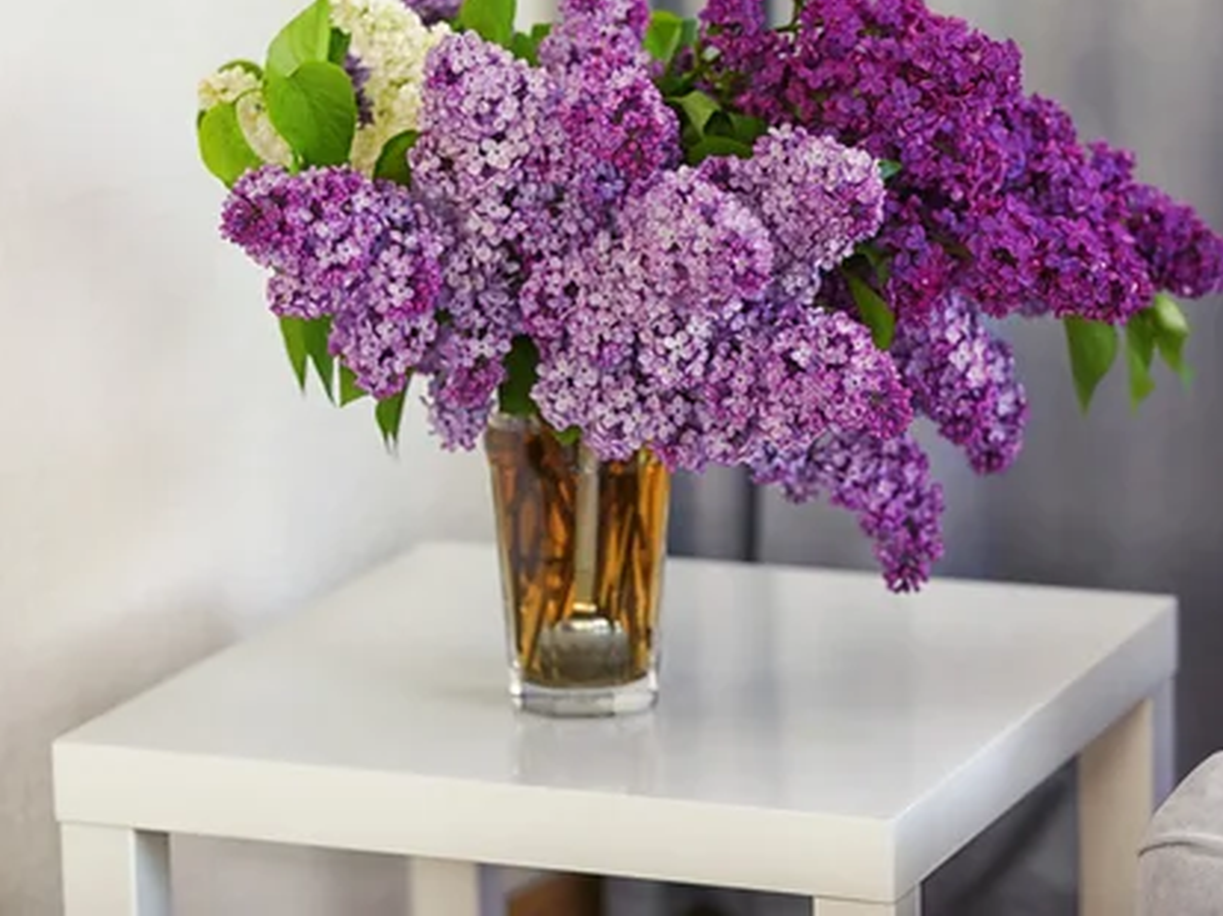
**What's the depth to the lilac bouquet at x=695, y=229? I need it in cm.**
about 187.4 cm

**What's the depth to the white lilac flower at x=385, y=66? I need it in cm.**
about 199.7 cm

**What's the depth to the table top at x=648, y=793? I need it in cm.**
about 197.7 cm

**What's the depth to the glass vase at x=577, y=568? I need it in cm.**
about 207.0 cm

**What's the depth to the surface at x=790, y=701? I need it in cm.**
about 212.6 cm

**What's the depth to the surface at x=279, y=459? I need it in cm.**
about 243.4 cm

